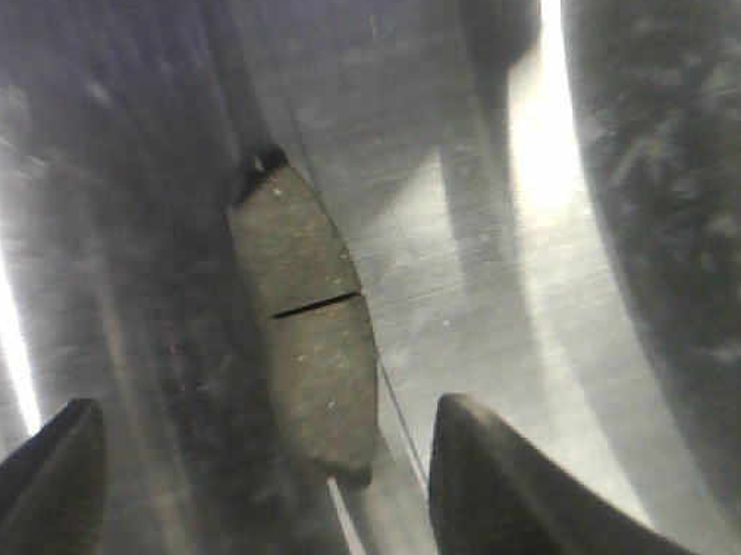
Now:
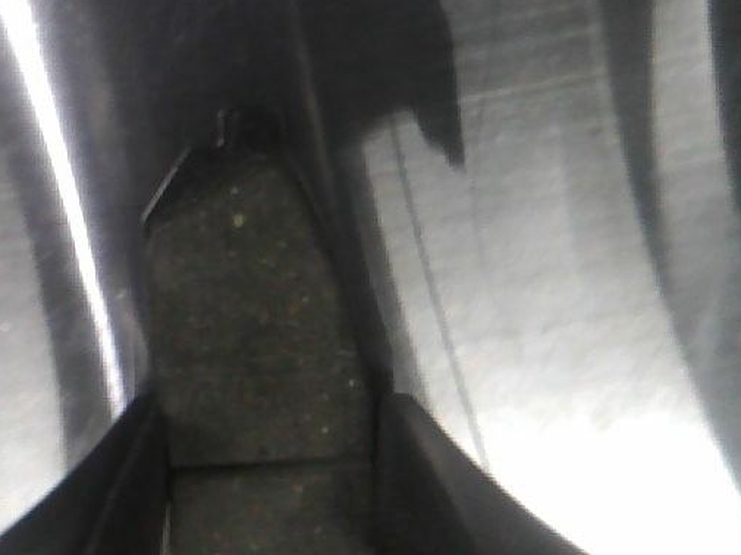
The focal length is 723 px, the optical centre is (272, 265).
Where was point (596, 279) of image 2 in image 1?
[473, 221]
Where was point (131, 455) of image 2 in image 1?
on the gripper
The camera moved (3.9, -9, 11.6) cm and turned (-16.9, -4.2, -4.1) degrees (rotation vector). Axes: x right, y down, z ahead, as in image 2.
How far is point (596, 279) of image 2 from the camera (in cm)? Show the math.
Match in image 1: (473, 221)
Lens distortion: small
Without the rotation = (473, 221) rotated by (16.9, 4.2, 4.1) degrees = (557, 11)
Disparity in y = 11 - 279 = -268 px
Pixels from centre = 11 - 265 = -254 px
Depth = (focal length * move down - pixels from centre * move ahead) / disparity = (723 * (-9) - (-254) * 11.6) / (-268) = (-6507 - (-2946.4)) / (-268) = -3560.6 / (-268) = 13.3 cm
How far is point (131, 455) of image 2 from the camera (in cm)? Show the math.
Match in image 1: it moves with the camera, so can't triangulate
Estimated depth ~ 9.5 cm
